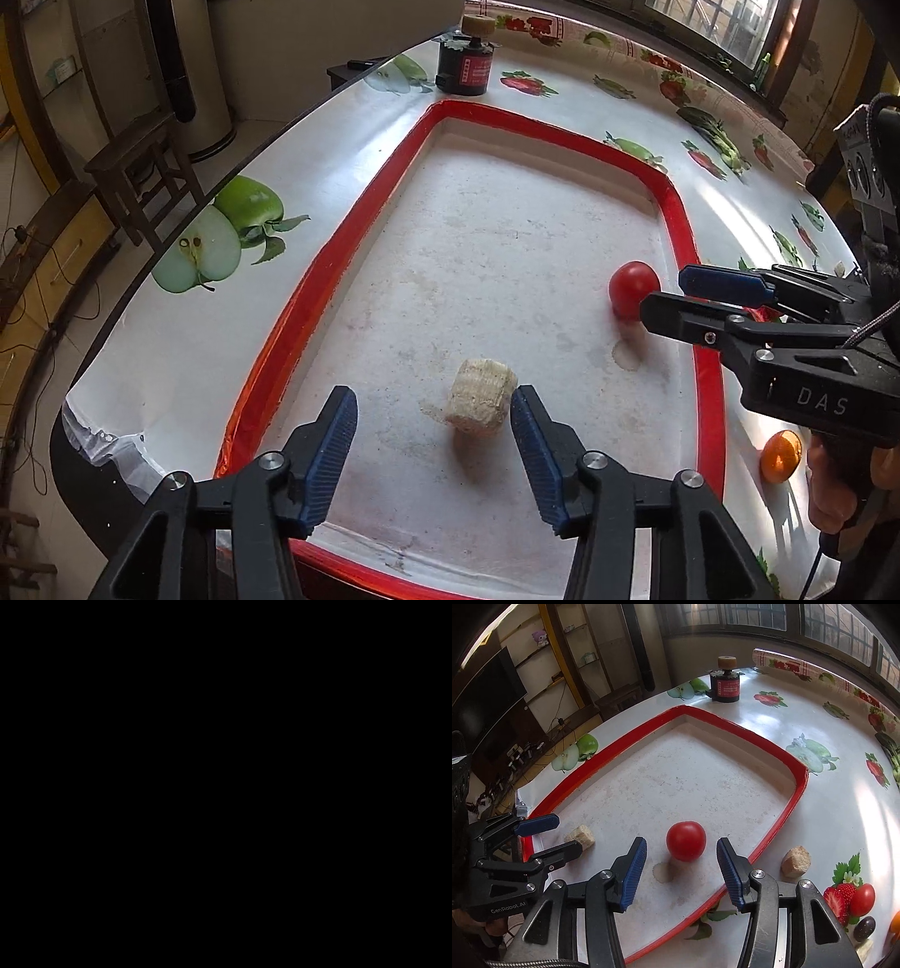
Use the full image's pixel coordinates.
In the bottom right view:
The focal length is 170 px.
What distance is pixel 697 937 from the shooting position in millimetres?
104

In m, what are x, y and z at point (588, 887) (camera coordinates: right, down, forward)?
(-0.044, 0.043, 0.065)

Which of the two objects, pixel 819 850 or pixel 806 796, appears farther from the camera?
pixel 806 796

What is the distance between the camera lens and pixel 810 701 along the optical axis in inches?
10.92

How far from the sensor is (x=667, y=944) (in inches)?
4.04

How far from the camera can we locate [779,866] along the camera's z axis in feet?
0.41

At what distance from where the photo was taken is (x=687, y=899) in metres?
0.12

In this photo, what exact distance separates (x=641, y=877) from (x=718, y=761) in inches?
5.93

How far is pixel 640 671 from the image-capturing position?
1.43 m

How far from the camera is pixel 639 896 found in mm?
128

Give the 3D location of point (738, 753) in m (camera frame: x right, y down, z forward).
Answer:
(0.073, -0.055, 0.202)

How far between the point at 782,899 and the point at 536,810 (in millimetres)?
265

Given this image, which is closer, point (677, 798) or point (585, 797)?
point (677, 798)

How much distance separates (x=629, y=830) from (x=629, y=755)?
114mm

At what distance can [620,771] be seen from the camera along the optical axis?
0.22 metres

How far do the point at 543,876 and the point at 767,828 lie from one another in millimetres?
199

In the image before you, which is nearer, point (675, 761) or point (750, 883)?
point (750, 883)
